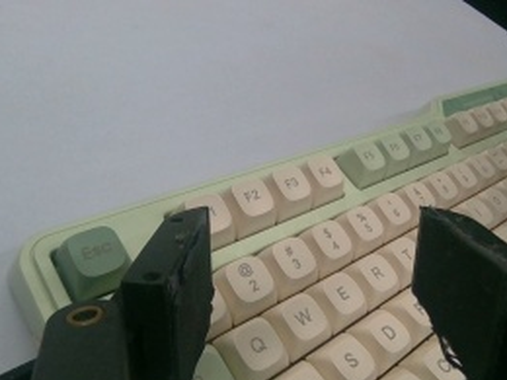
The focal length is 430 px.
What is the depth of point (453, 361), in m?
0.141
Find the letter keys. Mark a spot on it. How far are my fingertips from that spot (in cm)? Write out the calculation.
Where the fingertips would meet: at (308, 241), depth ≈ 11.2 cm
Letter keys: at (326, 322), depth ≈ 13.7 cm
Ahead = object depth - fingertip depth = 13.7 - 11.2 = 2.5 cm
Right of the fingertips ≈ 0.8 cm
Down from the fingertips ≈ 2.6 cm
Distance = √(ahead² + right² + down²) = √(2.5² + 0.8² + 2.6²) = 3.7 cm
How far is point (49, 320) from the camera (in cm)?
6.9
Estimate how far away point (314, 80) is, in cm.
29.8
